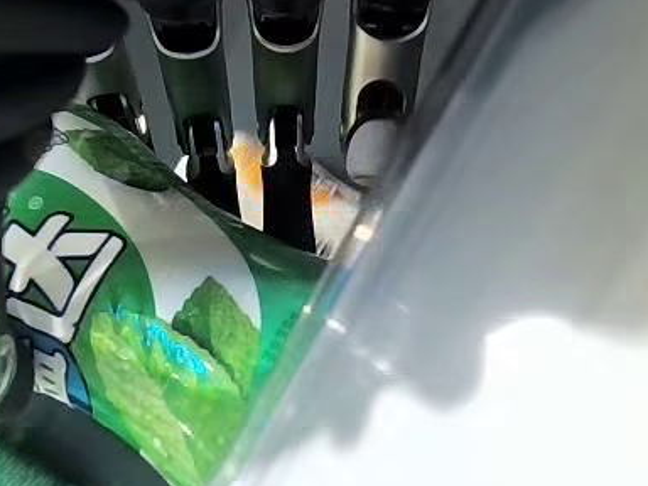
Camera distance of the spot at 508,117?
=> About 0.131 m.
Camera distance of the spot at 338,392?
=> About 0.135 m.
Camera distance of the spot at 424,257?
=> About 0.130 m.
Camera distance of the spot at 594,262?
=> About 0.122 m.
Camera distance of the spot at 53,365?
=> About 0.092 m.
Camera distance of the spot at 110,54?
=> About 0.128 m.
